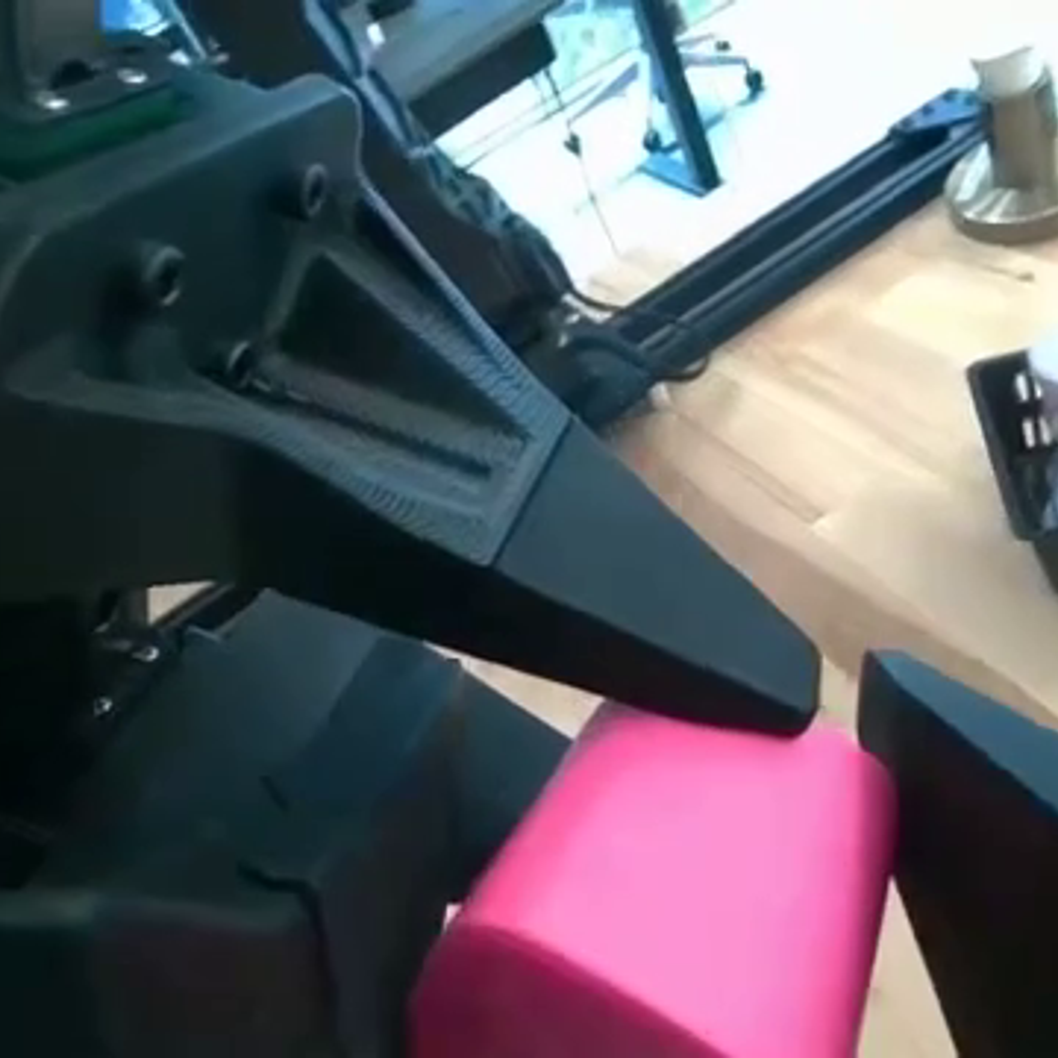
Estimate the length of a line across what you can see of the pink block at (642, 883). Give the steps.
Real size ≈ 3.6 cm
Edge pixels: (477, 883), (889, 883)
Apparent size = 889 - 477 = 412 px
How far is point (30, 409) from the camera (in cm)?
7.0
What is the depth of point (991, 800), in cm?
7.7
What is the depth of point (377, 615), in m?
0.086
